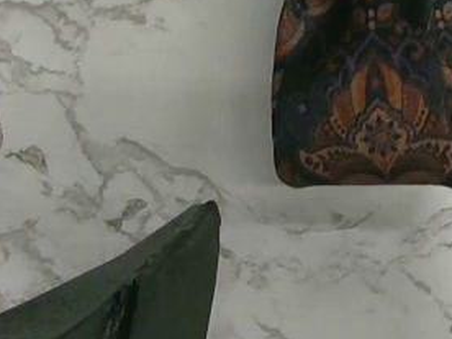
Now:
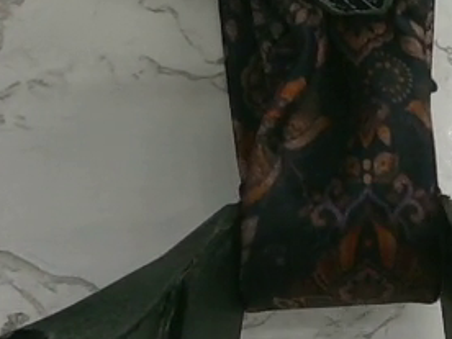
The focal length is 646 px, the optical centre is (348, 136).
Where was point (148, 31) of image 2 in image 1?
out of view
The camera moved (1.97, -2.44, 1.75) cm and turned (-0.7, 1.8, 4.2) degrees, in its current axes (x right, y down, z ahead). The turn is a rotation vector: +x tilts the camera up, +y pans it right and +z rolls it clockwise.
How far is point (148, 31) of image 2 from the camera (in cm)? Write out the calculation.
Match in image 1: out of view, so can't triangulate
Estimated depth ~ 14.6 cm
